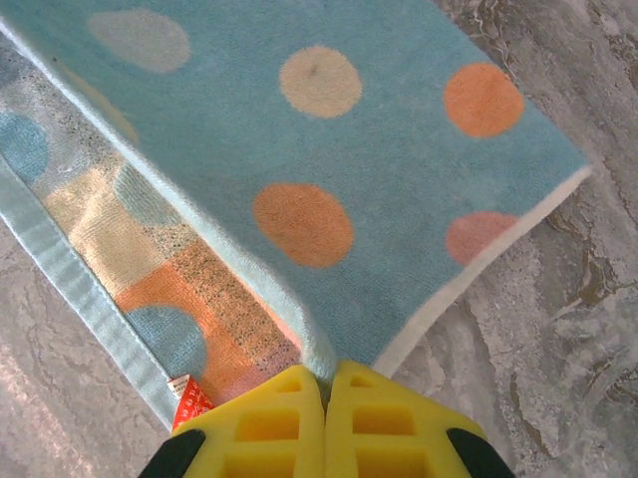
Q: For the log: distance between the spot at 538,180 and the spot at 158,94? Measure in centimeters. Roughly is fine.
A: 20 centimeters
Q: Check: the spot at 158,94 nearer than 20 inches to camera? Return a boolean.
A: true
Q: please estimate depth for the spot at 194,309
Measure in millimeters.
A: 166 millimeters
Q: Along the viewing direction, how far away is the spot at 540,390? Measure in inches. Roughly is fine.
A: 7 inches
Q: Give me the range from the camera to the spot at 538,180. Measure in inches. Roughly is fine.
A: 8 inches
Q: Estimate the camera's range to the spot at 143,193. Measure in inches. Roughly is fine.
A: 7 inches
